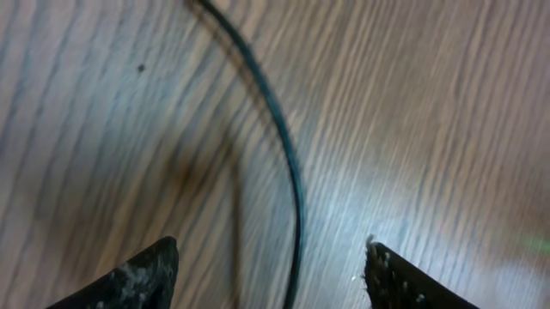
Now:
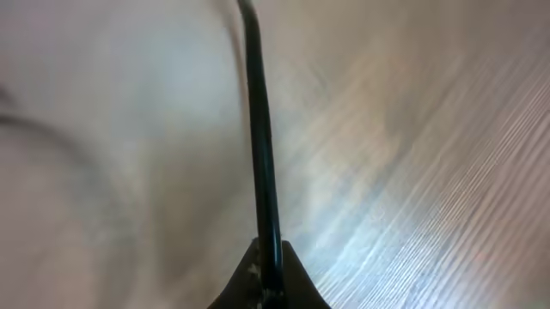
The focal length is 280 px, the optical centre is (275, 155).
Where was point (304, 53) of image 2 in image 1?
[113, 44]
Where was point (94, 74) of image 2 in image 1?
out of view
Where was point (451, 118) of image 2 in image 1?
[361, 69]
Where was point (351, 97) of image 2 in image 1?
[211, 85]
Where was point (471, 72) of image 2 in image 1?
[368, 0]
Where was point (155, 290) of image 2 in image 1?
out of view
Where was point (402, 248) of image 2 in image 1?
[352, 253]
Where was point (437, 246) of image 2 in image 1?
[395, 234]
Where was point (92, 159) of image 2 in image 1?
out of view
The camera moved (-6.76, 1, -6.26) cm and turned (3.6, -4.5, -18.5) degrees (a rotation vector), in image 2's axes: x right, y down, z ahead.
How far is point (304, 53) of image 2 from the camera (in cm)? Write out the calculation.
Match in image 1: (113, 44)
Lens distortion: small
Without the rotation = (113, 44) rotated by (-3.6, 4.5, 18.5) degrees = (182, 28)
Parallax in x = 182 - 304 = -122 px
Pixels from centre = 182 - 275 = -93 px
Depth = (focal length × move right - pixels from centre × move ahead) / parallax = (280 × (-6.76) - (-93) × (-6.26)) / (-122) = (-1892.8 - 582.18) / (-122) = -2474.98 / (-122) = 20.3 cm
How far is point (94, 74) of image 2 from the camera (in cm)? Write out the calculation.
Match in image 1: out of view, so can't triangulate
Estimated depth ≈ 17.9 cm
